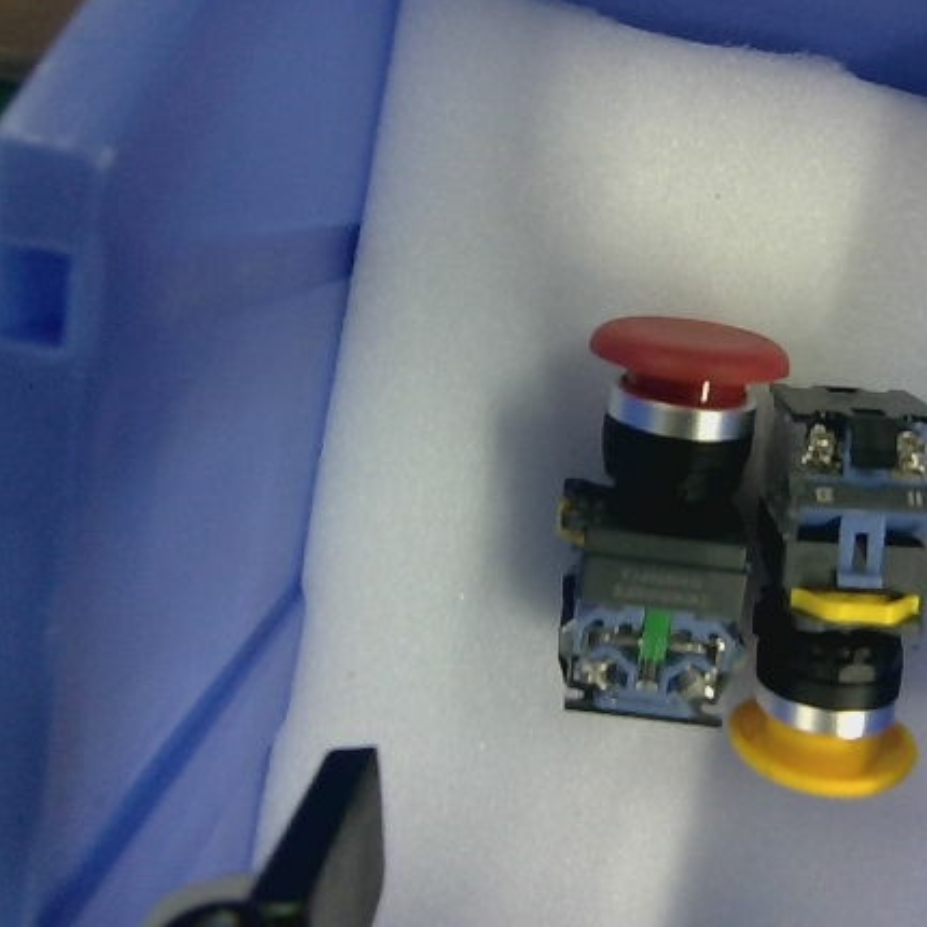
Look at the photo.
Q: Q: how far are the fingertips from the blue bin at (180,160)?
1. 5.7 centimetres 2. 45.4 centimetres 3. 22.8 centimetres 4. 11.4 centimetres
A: 4.
